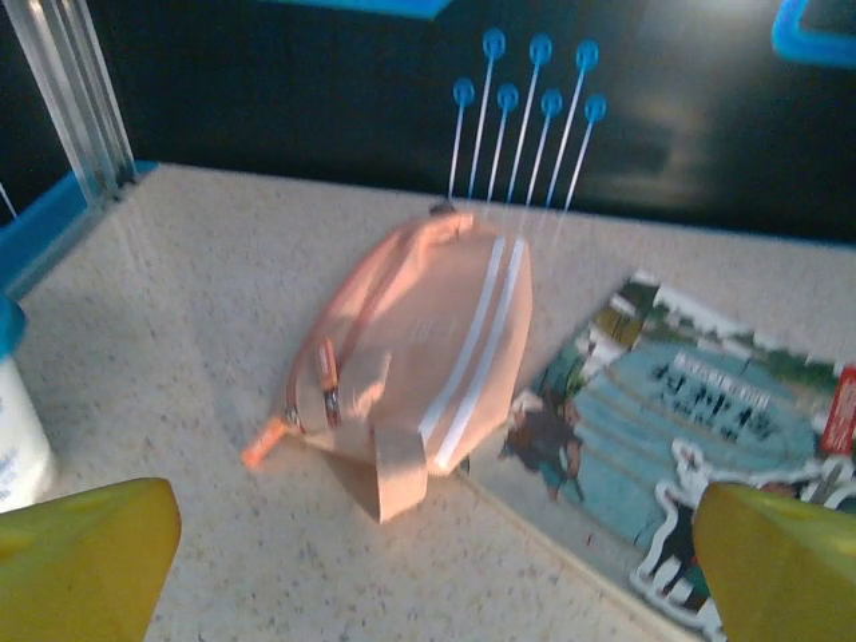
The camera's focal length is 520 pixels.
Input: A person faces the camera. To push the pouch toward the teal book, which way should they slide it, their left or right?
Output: left
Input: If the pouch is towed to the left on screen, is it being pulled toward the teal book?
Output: no
